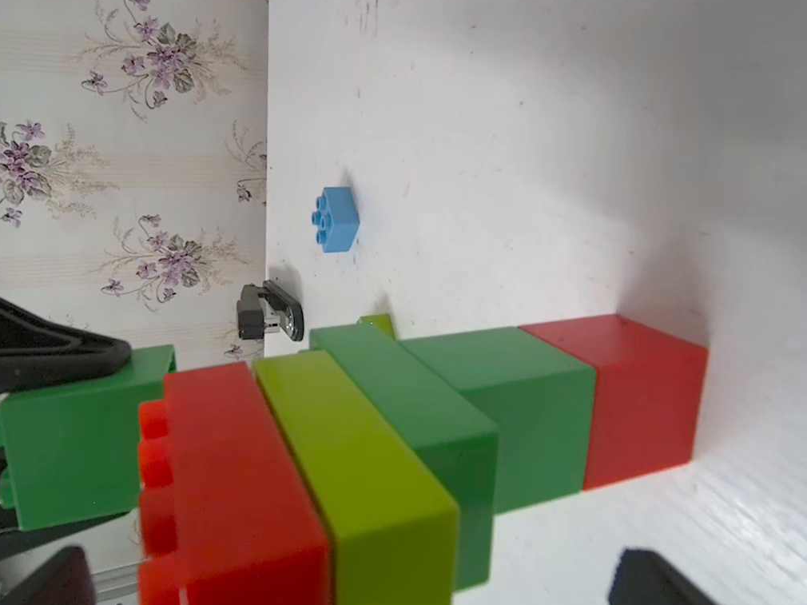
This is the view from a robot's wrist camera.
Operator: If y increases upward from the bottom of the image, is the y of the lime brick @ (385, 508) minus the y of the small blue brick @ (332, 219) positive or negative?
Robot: negative
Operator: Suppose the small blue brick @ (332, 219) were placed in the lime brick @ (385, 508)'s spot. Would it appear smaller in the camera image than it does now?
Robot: no
